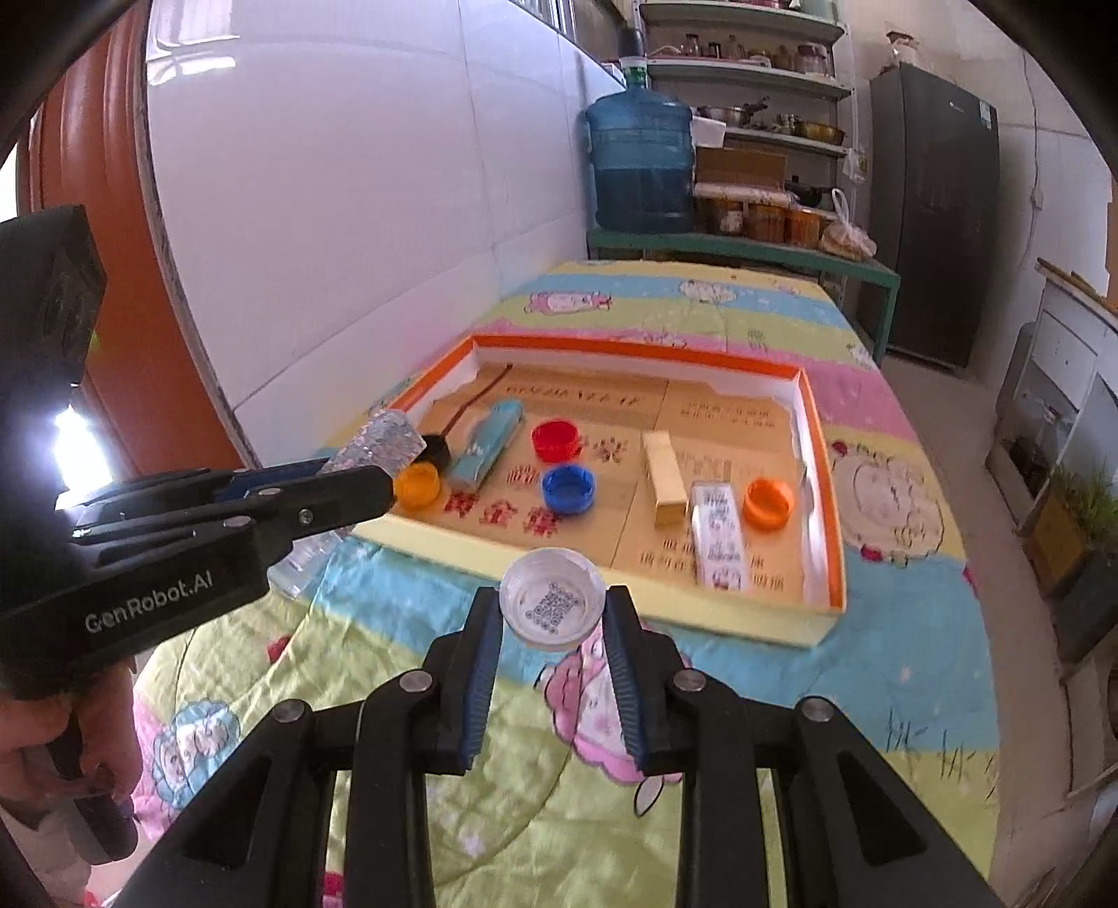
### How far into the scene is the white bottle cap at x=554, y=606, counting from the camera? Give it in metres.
approx. 0.119 m

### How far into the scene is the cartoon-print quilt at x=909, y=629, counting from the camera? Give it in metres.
approx. 0.159 m

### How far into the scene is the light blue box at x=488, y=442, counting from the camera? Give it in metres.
approx. 0.282 m

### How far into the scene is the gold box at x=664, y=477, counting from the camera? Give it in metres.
approx. 0.235 m

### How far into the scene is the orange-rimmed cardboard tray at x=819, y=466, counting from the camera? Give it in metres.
approx. 0.221 m

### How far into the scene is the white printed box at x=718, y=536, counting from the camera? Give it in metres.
approx. 0.207 m

